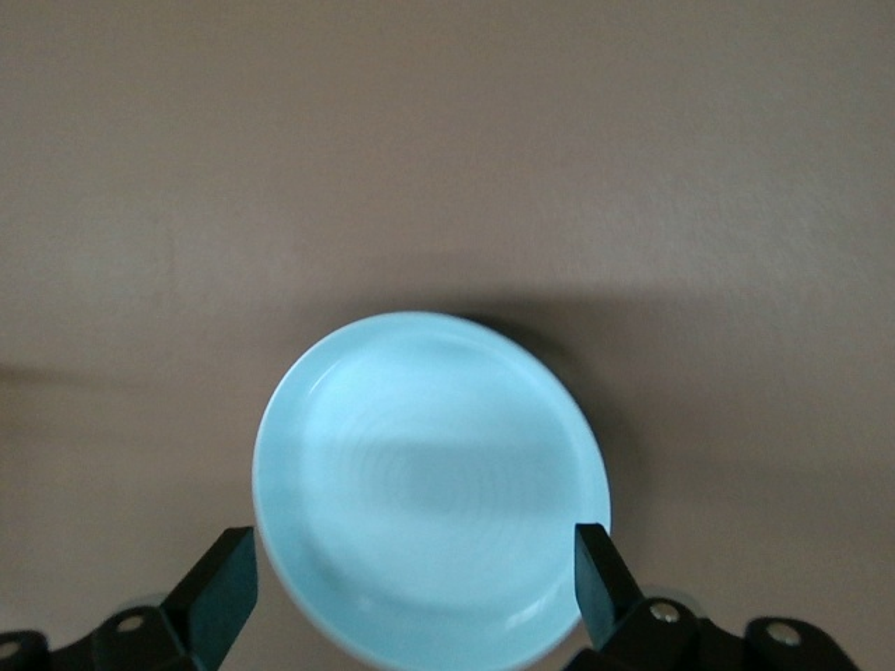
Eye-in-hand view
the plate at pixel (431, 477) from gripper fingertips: 4.8 in
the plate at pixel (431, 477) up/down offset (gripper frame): down 1.1 in
